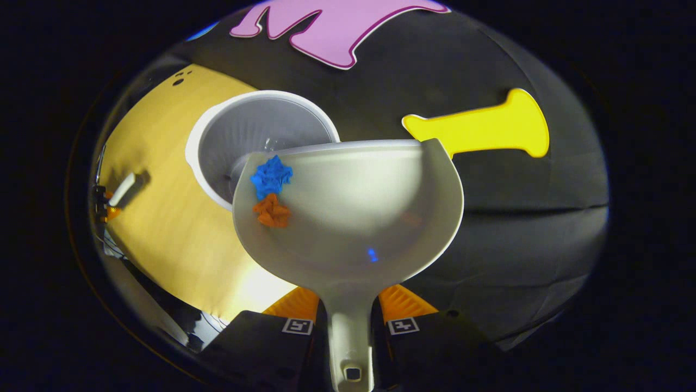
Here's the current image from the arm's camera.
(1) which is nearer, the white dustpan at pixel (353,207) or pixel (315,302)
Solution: pixel (315,302)
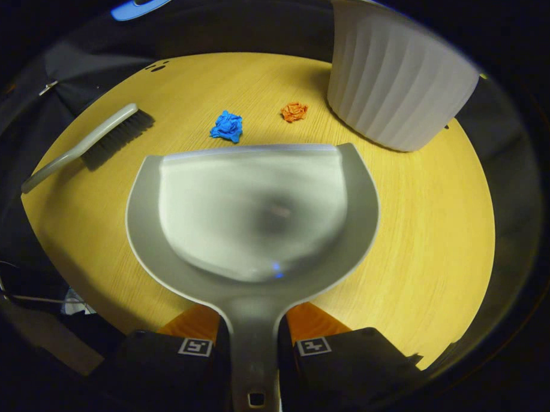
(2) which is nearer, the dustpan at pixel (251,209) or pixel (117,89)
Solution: dustpan at pixel (251,209)
